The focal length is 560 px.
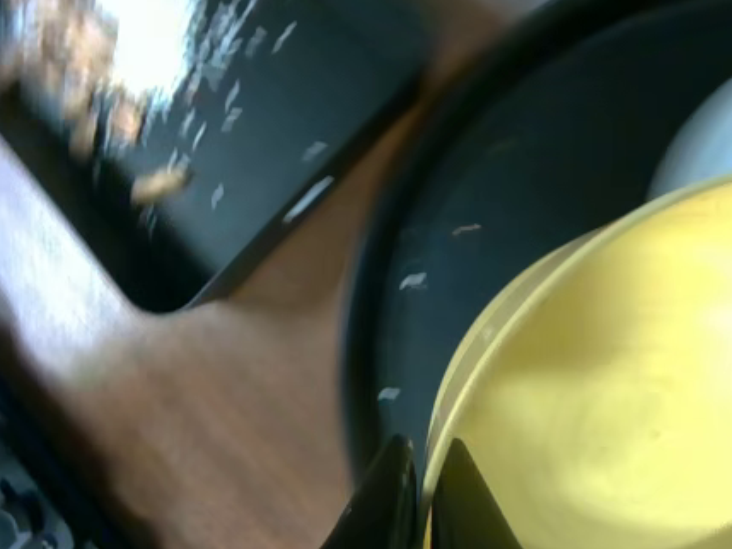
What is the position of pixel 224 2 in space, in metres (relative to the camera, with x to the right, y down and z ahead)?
(-0.076, -0.148, 0.304)

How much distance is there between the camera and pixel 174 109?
1.012 ft

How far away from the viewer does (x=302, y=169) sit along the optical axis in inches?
11.21

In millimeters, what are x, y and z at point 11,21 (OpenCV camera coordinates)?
(-208, -149, 340)

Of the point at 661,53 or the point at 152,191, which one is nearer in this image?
the point at 661,53

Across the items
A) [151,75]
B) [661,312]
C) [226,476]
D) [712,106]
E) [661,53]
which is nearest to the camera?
[661,312]

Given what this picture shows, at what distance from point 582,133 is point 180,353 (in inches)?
9.12

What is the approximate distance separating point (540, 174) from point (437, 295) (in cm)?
7.4

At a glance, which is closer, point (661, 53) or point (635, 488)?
point (635, 488)

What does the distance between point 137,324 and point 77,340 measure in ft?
0.13

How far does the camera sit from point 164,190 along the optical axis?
307 mm

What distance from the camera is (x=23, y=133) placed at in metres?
0.32

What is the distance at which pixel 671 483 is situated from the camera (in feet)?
0.40

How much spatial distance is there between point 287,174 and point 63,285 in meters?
0.15

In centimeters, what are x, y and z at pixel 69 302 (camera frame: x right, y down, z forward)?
(-16.6, 1.6, 32.6)

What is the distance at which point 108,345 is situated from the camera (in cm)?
31.6

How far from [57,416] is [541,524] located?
0.29m

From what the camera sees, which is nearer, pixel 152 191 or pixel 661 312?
pixel 661 312

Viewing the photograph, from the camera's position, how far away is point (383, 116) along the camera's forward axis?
0.851 feet

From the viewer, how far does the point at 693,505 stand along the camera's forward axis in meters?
0.12

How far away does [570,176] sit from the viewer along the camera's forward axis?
0.25m

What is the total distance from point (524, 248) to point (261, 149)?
144 mm

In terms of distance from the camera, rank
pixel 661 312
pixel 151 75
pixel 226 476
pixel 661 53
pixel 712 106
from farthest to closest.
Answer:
pixel 151 75, pixel 226 476, pixel 661 53, pixel 712 106, pixel 661 312
